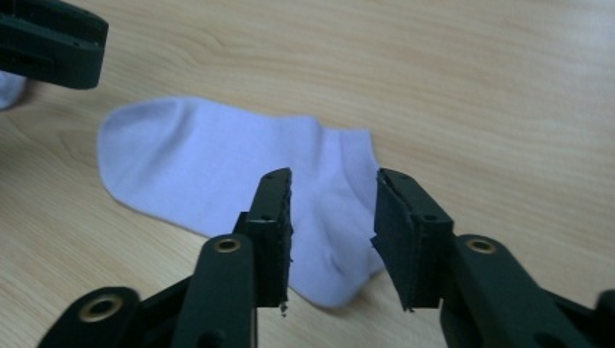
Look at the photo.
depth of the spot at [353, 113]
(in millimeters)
194 mm
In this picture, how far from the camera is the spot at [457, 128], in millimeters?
181 mm
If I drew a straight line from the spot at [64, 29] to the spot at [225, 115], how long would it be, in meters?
0.090 m
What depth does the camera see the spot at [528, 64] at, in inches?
8.2 in
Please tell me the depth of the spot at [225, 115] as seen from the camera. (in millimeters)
197 mm
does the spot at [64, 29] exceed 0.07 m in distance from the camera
yes
